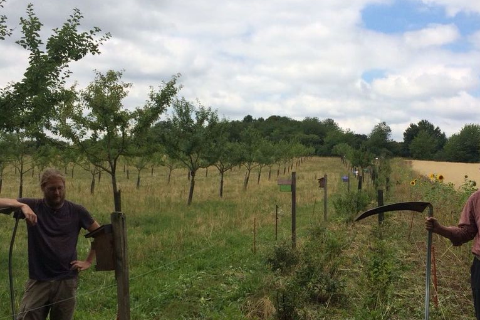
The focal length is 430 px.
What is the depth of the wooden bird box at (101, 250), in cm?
333.2
